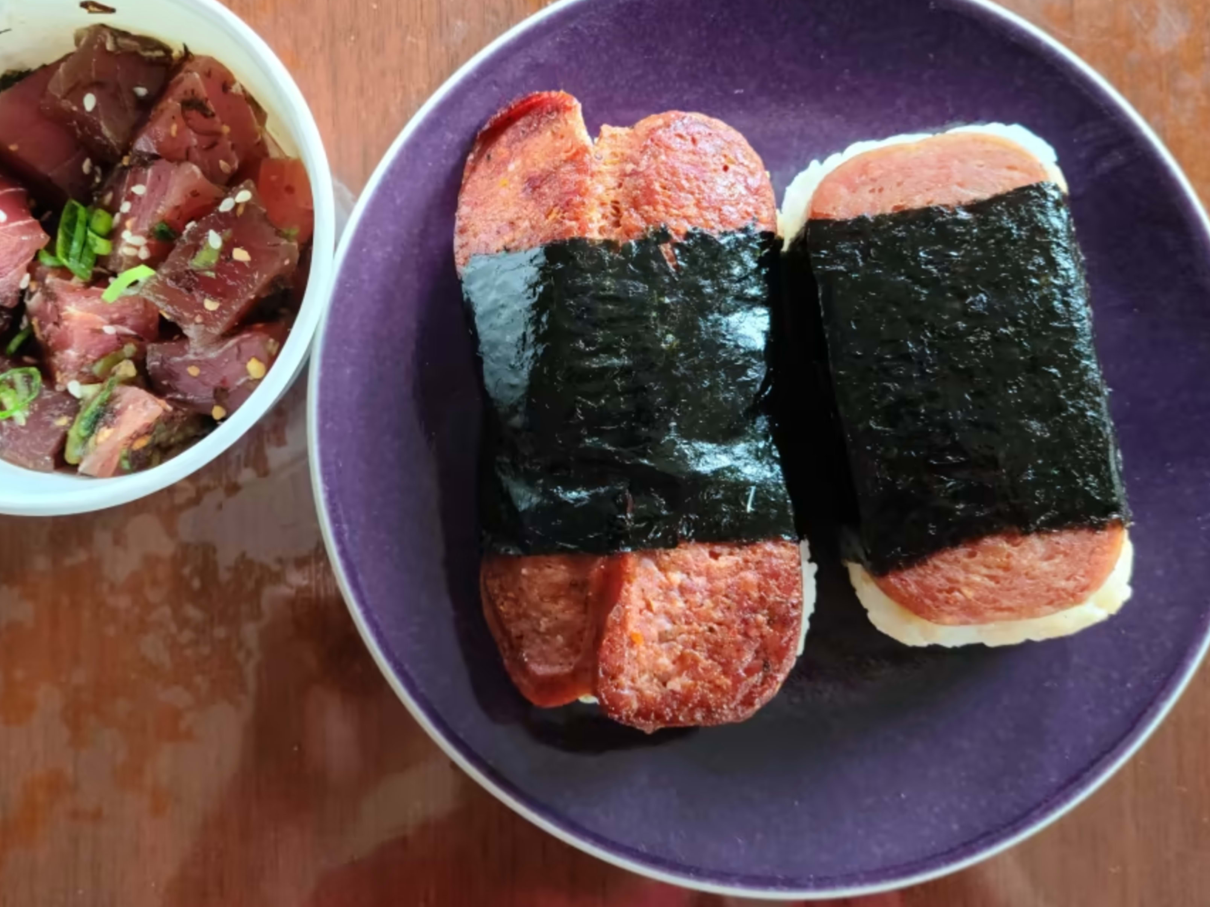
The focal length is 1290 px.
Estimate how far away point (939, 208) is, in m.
0.24
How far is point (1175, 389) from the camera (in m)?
0.25
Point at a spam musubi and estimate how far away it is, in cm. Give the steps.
Position in the image: (628, 414)
Edge pixels: (567, 96), (663, 722)
Size in pixels = sqrt((663 - 567)^2 + (722 - 96)^2) = 633 px
Physical size: about 11.5 cm
Depth = focal length * physical size / size in pixels = 1290 * 11.5 / 633 = 23.4 cm
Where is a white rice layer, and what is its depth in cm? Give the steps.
Position in the image: (831, 163)
Edge pixels: (782, 195), (1040, 137)
Size in pixels = sqrt((1040 - 782)^2 + (195 - 137)^2) = 264 px
Physical size: about 5.4 cm
Depth = focal length * physical size / size in pixels = 1290 * 5.4 / 264 = 26.4 cm
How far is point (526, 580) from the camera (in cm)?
23.7
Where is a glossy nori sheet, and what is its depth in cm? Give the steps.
Position in the image: (965, 375)
Edge pixels: (933, 210), (997, 531)
Size in pixels = sqrt((997 - 933)^2 + (531 - 210)^2) = 327 px
Physical size: about 5.9 cm
Depth = focal length * physical size / size in pixels = 1290 * 5.9 / 327 = 23.3 cm
